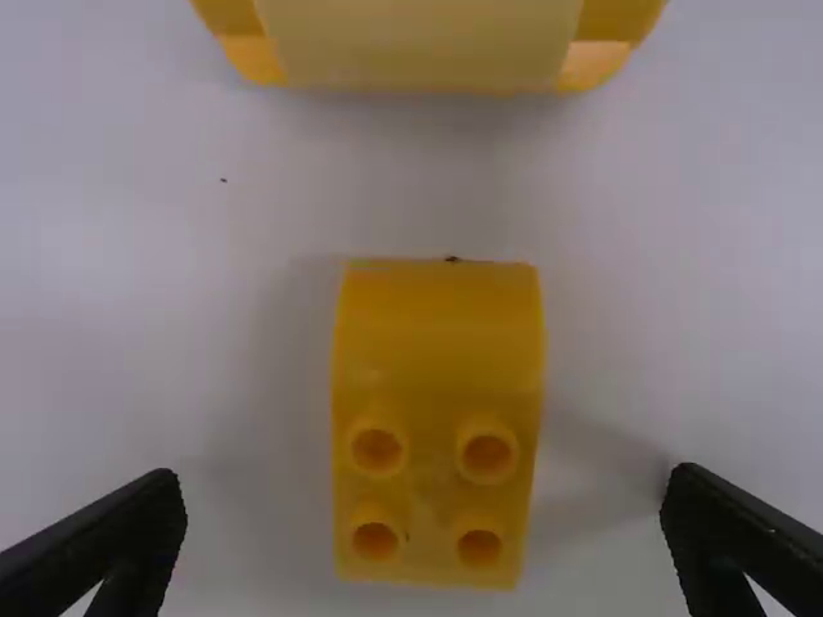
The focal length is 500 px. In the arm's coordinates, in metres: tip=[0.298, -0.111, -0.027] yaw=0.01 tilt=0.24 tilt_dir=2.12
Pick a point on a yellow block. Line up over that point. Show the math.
Yellow block: pixel (439, 426)
Where the gripper would land: (425, 495)
Error right in the image ~ 0.003 m
Error up in the image ~ 0.022 m
Image right, in the arm's axes = (cos(yaw), sin(yaw)) = (cos(0.01), sin(0.01)) = (1.000, 0.010)
Image up, in the arm's axes = (-sin(yaw), cos(yaw)) = (-0.010, 1.000)
Move = error right * image right + error up * image up = 0.003 * (1.000, 0.010) + 0.022 * (-0.010, 1.000) = (0.003, 0.022) m
Goal = tip + move = (0.298, -0.111) + (0.003, 0.022) = (0.301, -0.089) m
Distance to move = sqrt(0.003**2 + 0.022**2) = 0.022 m
Lined up to begin with (within 0.02 m)? 0.022 >= 0.02, so no
